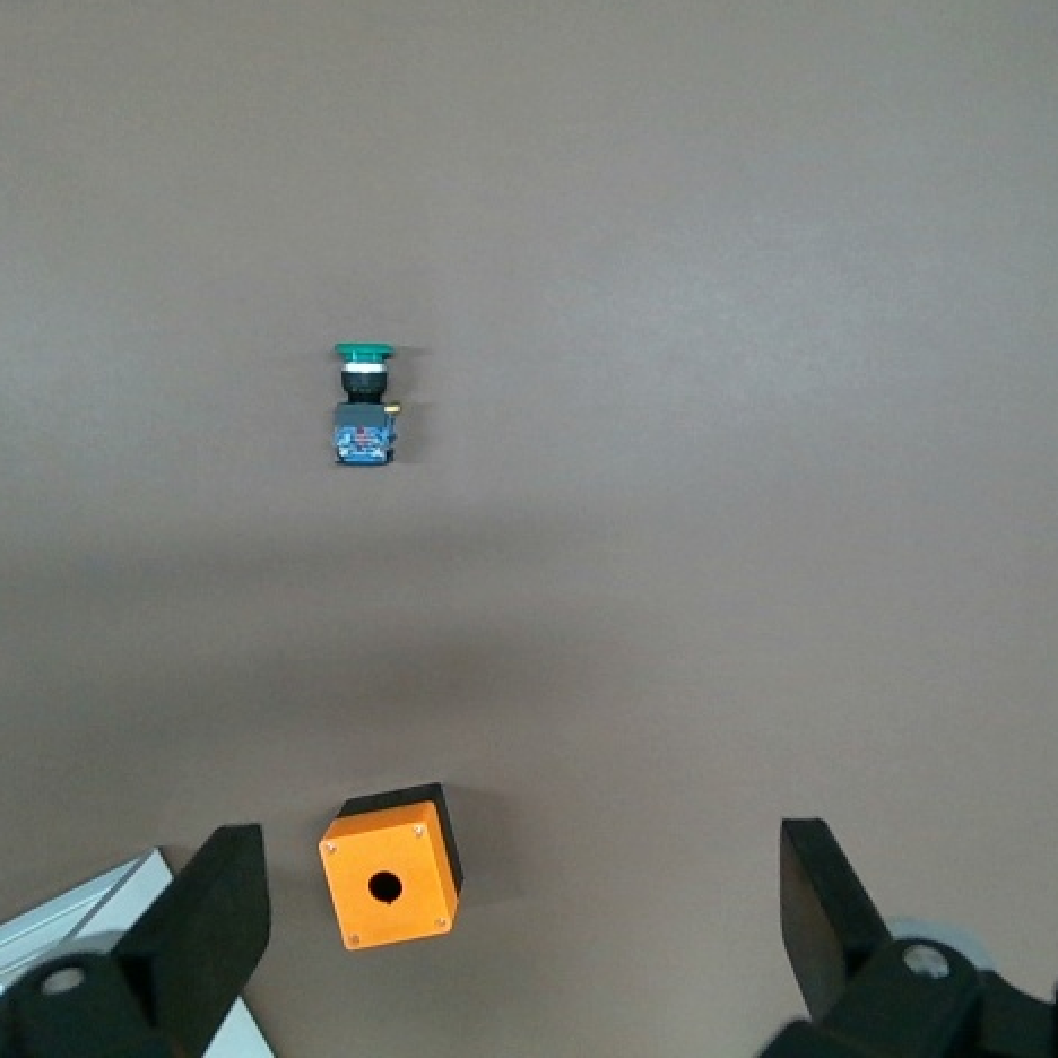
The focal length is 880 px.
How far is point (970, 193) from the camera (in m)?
0.568
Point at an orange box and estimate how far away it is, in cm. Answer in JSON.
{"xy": [387, 848], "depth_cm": 56.5}
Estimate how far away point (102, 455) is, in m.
0.598
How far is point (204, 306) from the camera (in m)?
0.585
